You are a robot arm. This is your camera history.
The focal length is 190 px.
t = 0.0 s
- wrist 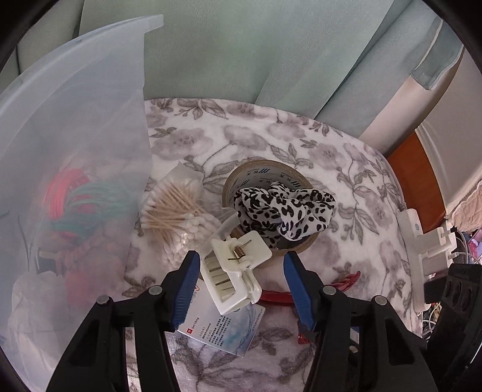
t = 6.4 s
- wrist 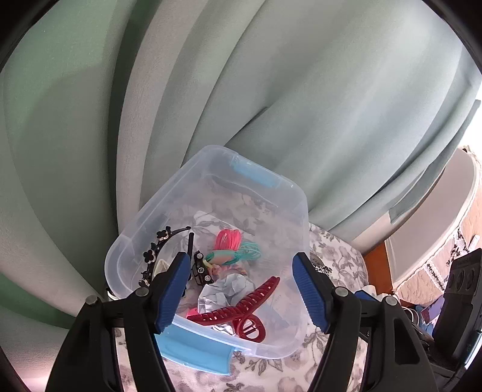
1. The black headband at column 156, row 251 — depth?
Approx. 19.7 centimeters.
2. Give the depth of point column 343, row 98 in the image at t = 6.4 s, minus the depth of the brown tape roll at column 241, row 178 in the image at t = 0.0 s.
11.0 centimeters.
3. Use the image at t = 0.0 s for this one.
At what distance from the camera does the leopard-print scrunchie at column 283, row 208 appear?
Approx. 10.6 centimeters.
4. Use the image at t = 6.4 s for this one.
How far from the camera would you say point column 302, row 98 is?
Approx. 27.8 centimeters.
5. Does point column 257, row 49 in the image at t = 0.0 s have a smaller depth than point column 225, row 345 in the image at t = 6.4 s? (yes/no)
No.
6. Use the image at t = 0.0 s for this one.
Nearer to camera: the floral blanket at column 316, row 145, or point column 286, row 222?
Point column 286, row 222.
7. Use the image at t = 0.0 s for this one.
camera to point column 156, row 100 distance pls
Approx. 23.7 centimeters.
